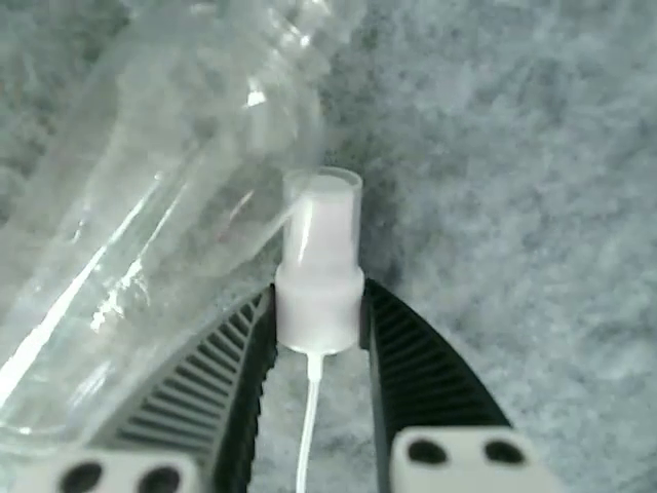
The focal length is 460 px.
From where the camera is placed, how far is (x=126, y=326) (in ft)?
0.466

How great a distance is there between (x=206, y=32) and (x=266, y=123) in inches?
0.95

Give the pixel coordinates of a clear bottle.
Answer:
[154, 195]

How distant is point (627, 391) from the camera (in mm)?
153

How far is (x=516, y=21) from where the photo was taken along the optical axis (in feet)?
0.353

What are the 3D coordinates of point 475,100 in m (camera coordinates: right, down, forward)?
(0.037, -0.037, 0.115)

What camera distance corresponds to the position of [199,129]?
0.117 meters

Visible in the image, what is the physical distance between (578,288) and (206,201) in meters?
0.110

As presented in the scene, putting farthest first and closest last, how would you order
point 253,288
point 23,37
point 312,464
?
point 312,464 → point 253,288 → point 23,37

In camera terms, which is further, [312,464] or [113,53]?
[312,464]

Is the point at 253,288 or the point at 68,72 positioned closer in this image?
the point at 68,72

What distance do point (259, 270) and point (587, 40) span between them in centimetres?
10.1

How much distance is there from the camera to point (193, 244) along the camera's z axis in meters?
0.130

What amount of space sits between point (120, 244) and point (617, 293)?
0.145m

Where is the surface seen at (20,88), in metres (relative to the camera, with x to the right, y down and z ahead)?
(-0.075, -0.039, 0.113)

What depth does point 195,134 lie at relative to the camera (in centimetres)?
11.7

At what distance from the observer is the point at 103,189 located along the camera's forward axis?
12.4cm

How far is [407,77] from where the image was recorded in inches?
4.43
